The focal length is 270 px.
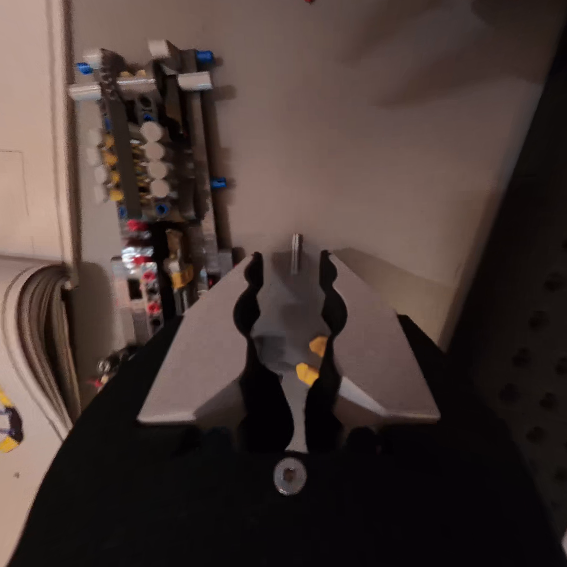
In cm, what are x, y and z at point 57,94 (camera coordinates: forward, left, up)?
(15.7, 12.5, 10.5)

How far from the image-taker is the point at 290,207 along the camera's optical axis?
0.523 ft

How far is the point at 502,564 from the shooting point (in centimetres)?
3.8

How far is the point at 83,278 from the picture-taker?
6.89 inches

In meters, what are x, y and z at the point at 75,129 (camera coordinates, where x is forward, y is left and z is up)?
(0.162, 0.120, 0.089)

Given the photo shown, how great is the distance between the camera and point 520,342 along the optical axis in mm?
139

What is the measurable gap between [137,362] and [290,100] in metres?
0.151

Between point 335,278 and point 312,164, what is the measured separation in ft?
0.253

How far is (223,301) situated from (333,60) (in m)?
0.143

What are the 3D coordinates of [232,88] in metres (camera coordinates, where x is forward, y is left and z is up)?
(0.153, 0.028, 0.108)

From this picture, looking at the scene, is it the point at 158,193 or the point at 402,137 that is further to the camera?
the point at 402,137

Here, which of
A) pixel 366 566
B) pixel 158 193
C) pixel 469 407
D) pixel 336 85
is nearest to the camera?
pixel 366 566

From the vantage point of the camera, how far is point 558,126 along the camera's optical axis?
0.421 feet

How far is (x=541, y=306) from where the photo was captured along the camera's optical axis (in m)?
0.136

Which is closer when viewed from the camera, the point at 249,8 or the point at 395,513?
the point at 395,513

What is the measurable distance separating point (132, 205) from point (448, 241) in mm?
172

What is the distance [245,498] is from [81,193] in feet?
0.624

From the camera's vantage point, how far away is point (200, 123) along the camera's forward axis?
0.484 ft

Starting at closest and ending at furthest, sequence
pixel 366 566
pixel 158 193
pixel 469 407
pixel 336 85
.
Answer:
pixel 366 566, pixel 469 407, pixel 158 193, pixel 336 85

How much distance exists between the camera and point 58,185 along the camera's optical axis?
0.164 meters

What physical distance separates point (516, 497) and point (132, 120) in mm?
192

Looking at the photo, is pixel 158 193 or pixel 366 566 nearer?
pixel 366 566

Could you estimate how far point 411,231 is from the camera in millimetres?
155
